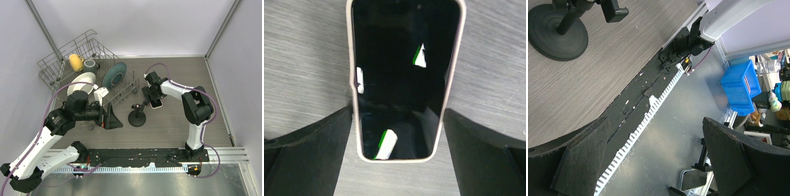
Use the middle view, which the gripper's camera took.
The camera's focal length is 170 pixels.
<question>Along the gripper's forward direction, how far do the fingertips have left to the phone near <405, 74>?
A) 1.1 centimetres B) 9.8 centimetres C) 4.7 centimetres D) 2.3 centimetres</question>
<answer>A</answer>
